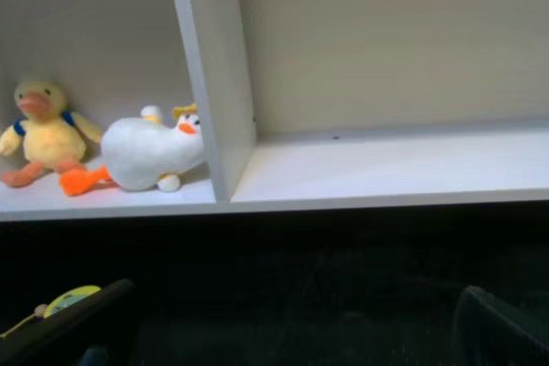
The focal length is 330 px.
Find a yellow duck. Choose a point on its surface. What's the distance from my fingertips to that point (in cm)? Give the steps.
Where the fingertips would meet: at (299, 288), depth ~ 9.9 cm
Yellow duck: at (48, 126), depth ~ 40.7 cm
Forward = object depth - fingertip depth = 40.7 - 9.9 = 30.8 cm
Right of the fingertips ~ -30.8 cm
Down from the fingertips ~ -10.4 cm
Total distance = sqrt(forward**2 + right**2 + down**2) = sqrt(30.8**2 + (-30.8)**2 + (-10.4)**2) = 44.8 cm
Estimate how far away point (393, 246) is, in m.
0.377
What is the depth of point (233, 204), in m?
0.320
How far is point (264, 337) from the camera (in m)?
0.285
